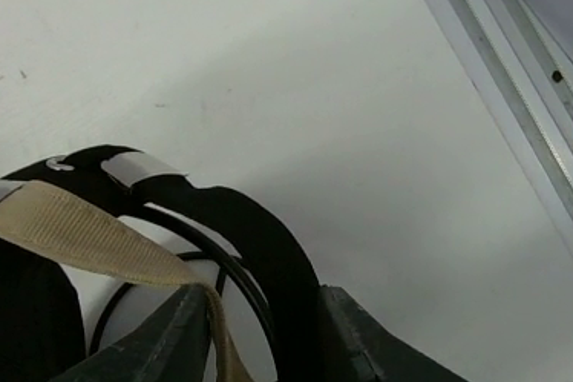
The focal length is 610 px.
Prompt: Lateral offset, tool tip to the strap at (42,220)?
1. left by 2.2 in 2. right by 2.2 in
Response: 1

Prompt: Still short of the strap at (42,220) after the jaws advance 1.2 in straight ahead?
1. Yes 2. No
Response: 2

